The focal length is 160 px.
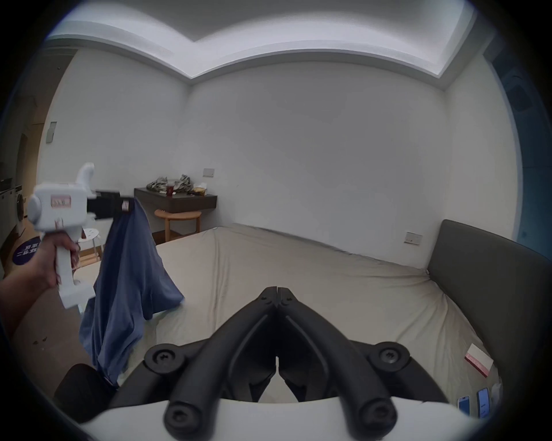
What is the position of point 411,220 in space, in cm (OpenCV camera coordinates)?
(116.9, -0.8, 109.9)

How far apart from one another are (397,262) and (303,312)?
1586 mm

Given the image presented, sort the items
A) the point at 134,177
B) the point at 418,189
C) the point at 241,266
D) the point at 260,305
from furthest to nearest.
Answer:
the point at 134,177
the point at 418,189
the point at 241,266
the point at 260,305

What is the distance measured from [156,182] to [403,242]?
2545 millimetres

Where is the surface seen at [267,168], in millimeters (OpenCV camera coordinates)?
(-81, -491, 1493)

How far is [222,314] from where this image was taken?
0.499 meters

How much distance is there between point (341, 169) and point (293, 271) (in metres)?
0.923

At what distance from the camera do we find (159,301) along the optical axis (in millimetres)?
381

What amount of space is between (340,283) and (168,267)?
91.7cm

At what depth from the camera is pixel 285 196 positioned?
1472 mm

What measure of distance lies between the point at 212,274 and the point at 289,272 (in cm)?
41.8

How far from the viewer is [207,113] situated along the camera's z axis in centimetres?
165.4

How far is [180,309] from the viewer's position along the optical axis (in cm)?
46.2

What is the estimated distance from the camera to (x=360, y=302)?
0.656 meters

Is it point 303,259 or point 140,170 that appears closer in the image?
point 303,259

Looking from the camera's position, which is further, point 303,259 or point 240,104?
point 240,104

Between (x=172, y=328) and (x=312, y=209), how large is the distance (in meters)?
1.292

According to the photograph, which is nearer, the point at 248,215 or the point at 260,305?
the point at 260,305

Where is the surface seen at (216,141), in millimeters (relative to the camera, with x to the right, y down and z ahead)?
(-677, -908, 1656)

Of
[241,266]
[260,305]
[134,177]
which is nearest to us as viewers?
[260,305]

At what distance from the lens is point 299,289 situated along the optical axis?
73.1 cm

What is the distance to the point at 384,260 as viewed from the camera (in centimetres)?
122.9

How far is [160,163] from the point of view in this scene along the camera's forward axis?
5.780 ft
